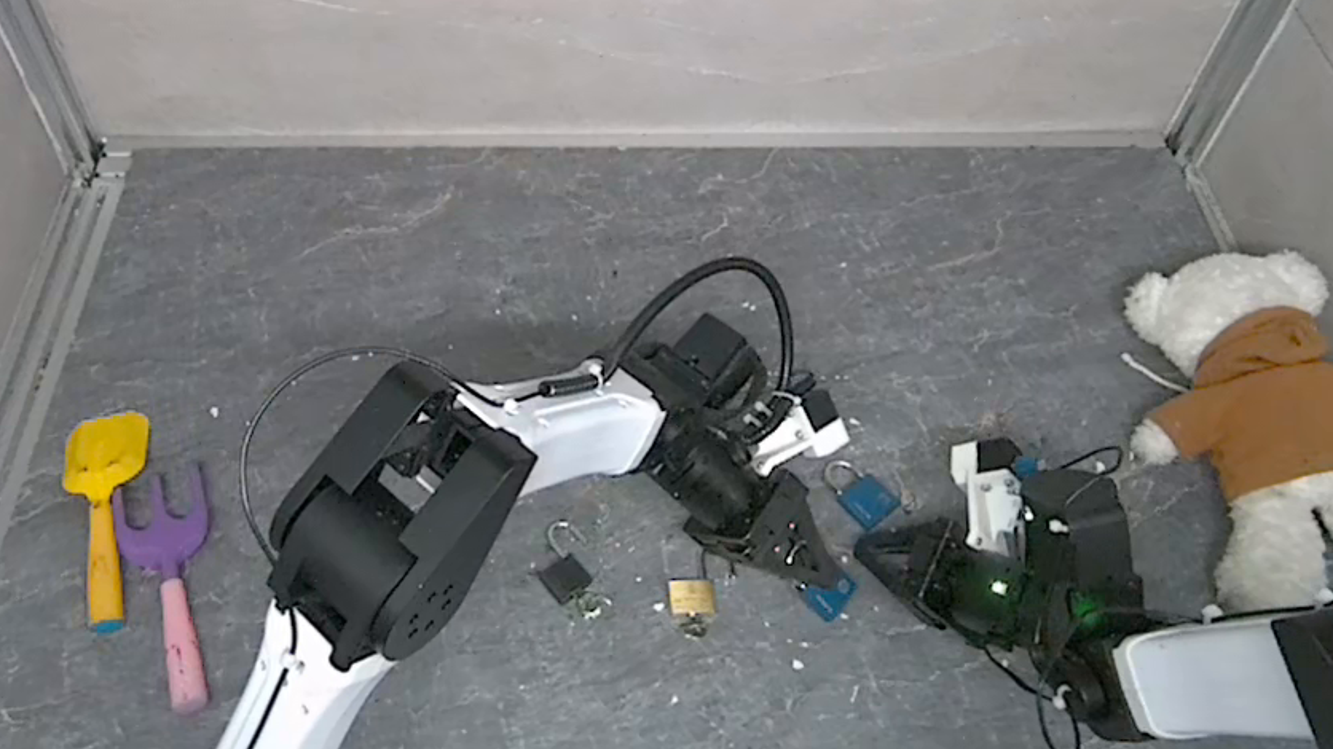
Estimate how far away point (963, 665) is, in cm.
88.3
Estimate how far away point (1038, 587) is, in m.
0.789
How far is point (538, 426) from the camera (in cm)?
63.8
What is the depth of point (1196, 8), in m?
1.151
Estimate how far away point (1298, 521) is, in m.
0.905
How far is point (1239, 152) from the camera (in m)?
1.218
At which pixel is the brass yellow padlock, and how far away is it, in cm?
(689, 596), 91.1 cm
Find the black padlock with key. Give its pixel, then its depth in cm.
(568, 580), 91.7 cm
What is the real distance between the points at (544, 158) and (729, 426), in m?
0.442
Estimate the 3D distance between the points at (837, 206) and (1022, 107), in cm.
24.5
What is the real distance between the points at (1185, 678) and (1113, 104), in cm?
77.0
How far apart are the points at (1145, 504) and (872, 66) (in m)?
0.493
